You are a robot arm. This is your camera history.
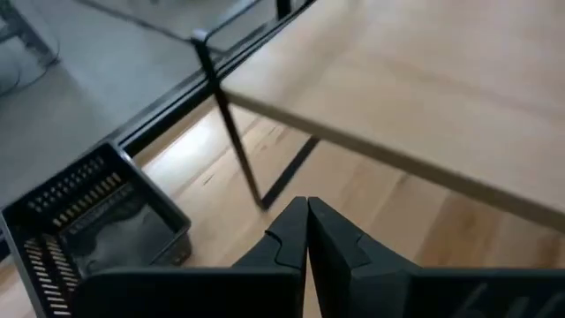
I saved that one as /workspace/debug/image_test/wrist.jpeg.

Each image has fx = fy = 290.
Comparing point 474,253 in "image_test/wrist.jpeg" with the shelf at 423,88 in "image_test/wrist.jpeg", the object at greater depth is point 474,253 in "image_test/wrist.jpeg".
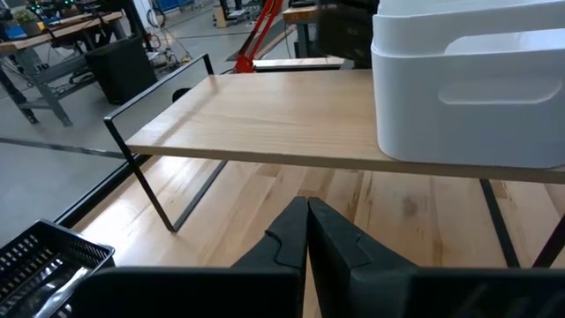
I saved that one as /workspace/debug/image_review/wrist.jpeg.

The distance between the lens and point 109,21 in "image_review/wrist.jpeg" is one hundred thirty-five inches.
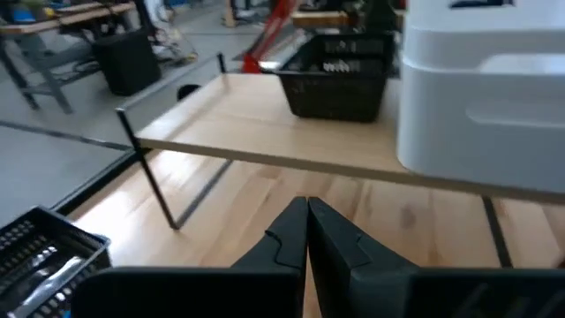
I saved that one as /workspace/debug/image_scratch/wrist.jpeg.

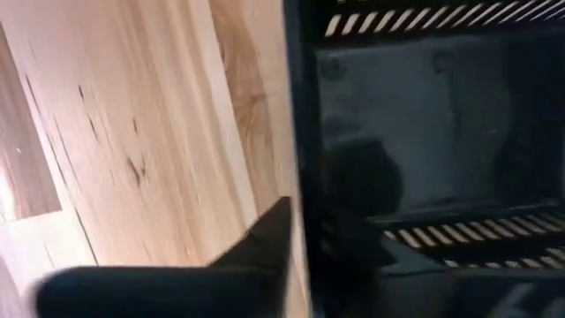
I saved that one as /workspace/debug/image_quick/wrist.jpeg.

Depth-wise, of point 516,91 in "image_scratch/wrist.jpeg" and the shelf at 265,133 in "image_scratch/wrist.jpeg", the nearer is point 516,91 in "image_scratch/wrist.jpeg".
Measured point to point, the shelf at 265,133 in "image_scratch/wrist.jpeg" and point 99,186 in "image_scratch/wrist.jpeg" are fourteen inches apart.
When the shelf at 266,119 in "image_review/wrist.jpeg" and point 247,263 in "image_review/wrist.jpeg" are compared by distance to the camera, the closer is point 247,263 in "image_review/wrist.jpeg".
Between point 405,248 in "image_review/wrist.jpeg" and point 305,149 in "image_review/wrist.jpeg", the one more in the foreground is point 305,149 in "image_review/wrist.jpeg".
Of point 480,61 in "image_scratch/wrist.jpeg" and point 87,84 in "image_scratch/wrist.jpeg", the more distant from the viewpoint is point 87,84 in "image_scratch/wrist.jpeg".
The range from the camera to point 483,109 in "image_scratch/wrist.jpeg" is seven inches.
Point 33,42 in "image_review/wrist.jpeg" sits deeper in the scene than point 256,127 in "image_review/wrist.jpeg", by eighty-eight inches.
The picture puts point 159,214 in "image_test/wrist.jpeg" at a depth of eleven inches.
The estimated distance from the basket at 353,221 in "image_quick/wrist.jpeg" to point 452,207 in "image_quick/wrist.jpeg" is four inches.
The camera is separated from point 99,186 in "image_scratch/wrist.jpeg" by eighteen inches.
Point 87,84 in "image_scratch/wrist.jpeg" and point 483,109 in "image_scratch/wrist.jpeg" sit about one hundred seventy inches from each other.
